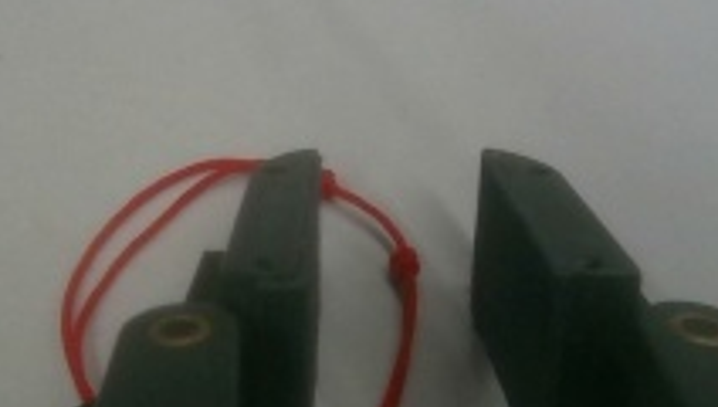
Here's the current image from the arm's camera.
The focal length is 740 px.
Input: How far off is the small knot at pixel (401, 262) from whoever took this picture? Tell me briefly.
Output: 4.6 in.
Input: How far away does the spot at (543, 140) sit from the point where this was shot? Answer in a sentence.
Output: It's 5.1 in away.
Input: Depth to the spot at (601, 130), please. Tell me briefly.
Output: 5.1 in or so.
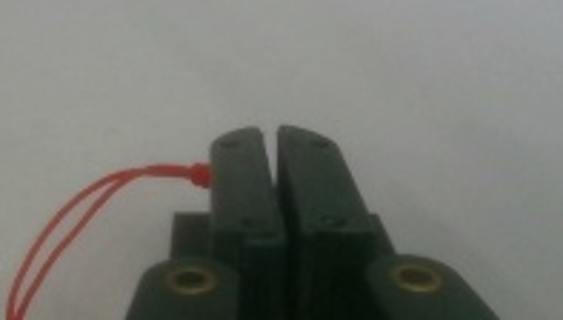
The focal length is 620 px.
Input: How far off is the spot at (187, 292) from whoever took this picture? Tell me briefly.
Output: 2.7 in.
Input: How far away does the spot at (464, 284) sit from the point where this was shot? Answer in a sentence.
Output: It's 2.8 in away.
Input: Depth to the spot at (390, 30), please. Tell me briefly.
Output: 6.7 in or so.
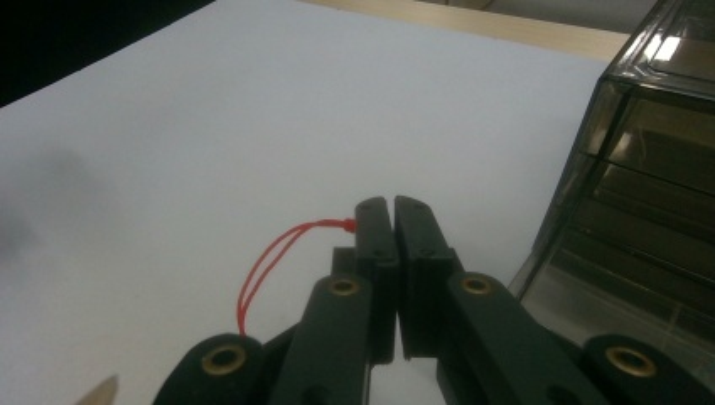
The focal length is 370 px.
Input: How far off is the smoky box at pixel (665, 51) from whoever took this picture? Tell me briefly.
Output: 5.1 in.
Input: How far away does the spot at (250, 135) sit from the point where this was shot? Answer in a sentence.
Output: It's 11.8 in away.
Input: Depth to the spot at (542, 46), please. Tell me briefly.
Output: 13.2 in or so.
